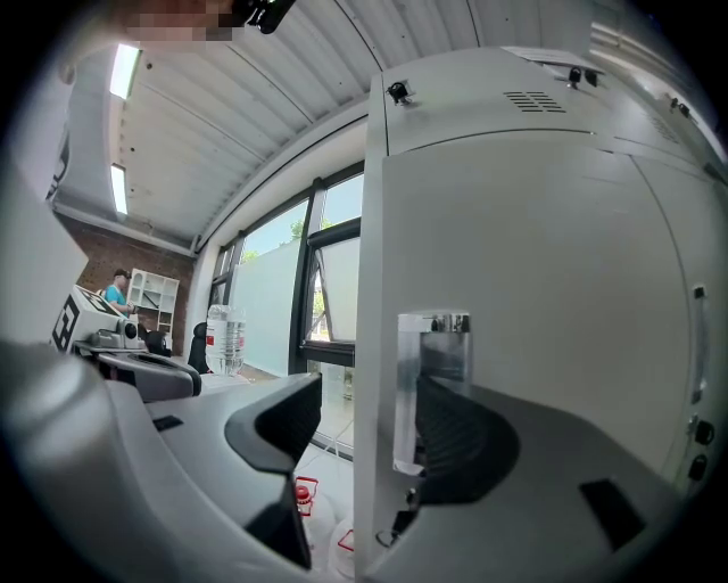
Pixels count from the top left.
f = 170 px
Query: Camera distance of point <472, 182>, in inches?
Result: Looking through the camera, point <472, 182> is about 4.6 in away.
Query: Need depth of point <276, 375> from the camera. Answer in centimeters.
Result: Point <276, 375> lies at roughly 132.4 cm from the camera.
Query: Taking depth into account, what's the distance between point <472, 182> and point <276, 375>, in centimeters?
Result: Point <472, 182> and point <276, 375> sit about 170.6 cm from each other.
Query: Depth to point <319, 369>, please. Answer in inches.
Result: The camera is separated from point <319, 369> by 48.2 in.
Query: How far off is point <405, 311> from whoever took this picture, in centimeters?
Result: Point <405, 311> has a depth from the camera of 12.6 cm.
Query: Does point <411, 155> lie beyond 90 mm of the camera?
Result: yes
